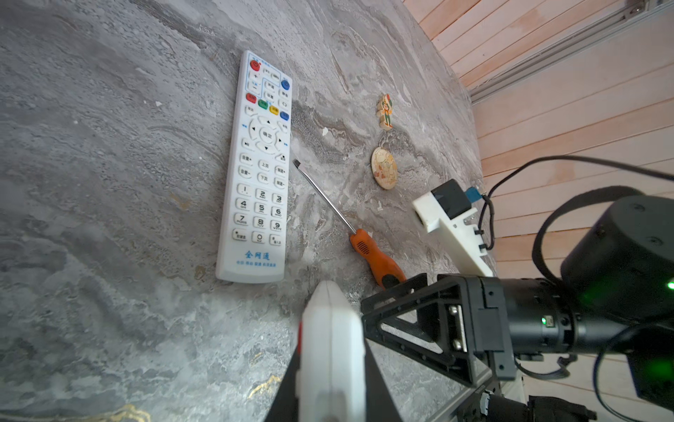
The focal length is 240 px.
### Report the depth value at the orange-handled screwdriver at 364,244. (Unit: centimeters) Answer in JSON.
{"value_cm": 26.2}

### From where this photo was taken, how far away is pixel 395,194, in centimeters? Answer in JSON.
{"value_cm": 35.3}

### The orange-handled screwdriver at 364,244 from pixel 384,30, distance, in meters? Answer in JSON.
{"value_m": 0.378}

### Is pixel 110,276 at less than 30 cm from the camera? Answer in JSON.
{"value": true}

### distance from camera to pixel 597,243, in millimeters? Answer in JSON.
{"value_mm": 158}

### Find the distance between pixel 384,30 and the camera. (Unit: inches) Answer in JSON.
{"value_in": 16.5}

